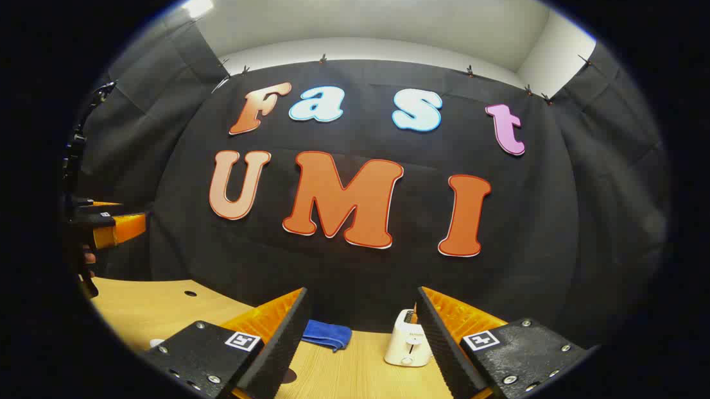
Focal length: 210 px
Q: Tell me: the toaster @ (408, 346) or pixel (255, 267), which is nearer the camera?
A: the toaster @ (408, 346)
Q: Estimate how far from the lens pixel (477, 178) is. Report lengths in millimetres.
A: approx. 599 mm
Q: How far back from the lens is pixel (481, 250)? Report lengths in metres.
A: approx. 0.538 m
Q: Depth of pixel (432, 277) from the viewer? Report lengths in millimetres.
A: approx. 544 mm
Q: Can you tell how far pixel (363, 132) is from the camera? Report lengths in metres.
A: approx. 0.700 m
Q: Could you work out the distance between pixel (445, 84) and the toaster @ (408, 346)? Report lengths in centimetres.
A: approx. 114.6 cm
